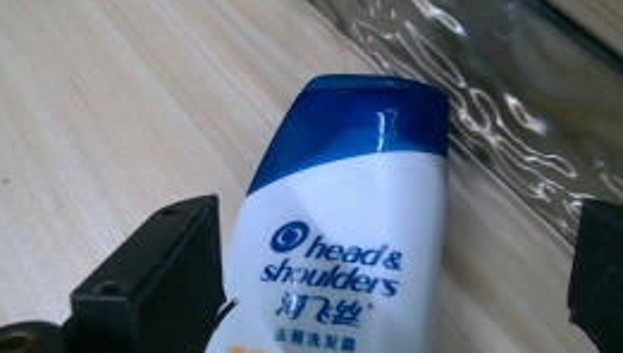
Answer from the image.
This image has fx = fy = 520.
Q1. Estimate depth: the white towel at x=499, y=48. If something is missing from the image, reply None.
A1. None

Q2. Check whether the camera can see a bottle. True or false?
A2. True.

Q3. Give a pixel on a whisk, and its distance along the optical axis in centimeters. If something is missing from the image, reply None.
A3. None

